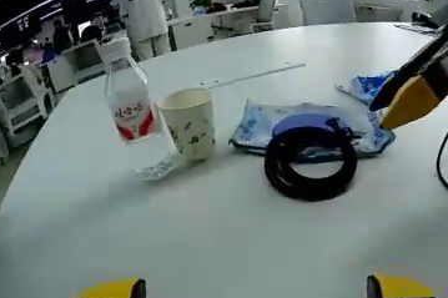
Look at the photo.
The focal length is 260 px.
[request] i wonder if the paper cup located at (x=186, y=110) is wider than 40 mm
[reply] Yes.
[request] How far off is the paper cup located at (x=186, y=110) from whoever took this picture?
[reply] 287 mm.
